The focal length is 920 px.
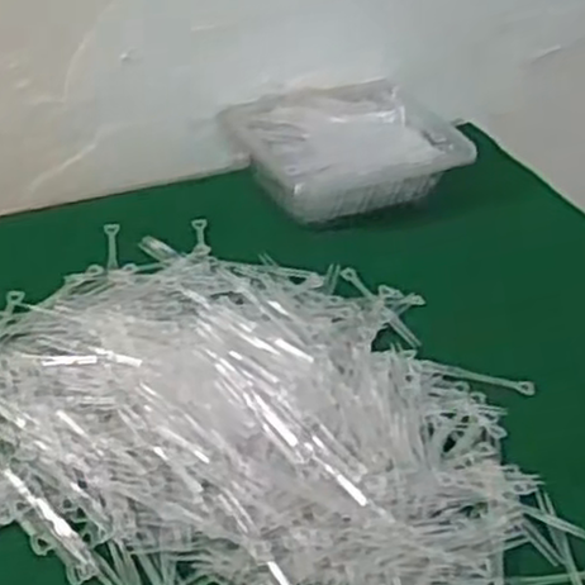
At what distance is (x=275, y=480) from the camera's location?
1.728 feet

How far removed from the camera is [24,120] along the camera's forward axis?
67.4cm

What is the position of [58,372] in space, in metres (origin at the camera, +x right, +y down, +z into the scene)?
(-0.146, 0.050, 0.566)

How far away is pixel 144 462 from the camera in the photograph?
524 millimetres

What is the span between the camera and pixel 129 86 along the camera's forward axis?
27.47 inches

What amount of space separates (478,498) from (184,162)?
361 mm

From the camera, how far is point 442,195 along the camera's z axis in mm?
782

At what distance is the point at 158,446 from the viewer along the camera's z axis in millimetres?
533

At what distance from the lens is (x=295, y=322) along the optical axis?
619 mm

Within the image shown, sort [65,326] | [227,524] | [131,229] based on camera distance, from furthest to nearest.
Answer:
[131,229] → [65,326] → [227,524]

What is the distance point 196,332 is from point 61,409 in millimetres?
106

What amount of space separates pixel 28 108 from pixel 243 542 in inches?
14.31

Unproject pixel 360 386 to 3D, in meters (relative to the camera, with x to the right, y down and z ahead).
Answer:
(0.041, 0.059, 0.583)

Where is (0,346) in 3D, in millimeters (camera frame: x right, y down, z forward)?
(-191, 35, 587)

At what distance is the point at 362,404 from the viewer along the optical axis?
1.884 feet

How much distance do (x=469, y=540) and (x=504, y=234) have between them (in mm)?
293

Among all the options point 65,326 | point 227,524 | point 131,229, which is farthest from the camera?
point 131,229

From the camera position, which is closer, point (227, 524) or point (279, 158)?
point (227, 524)

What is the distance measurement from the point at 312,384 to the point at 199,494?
0.344ft

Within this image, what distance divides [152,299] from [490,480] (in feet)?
0.817

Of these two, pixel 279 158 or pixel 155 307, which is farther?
pixel 279 158

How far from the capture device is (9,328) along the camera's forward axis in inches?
23.76

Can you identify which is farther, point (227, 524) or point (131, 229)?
point (131, 229)
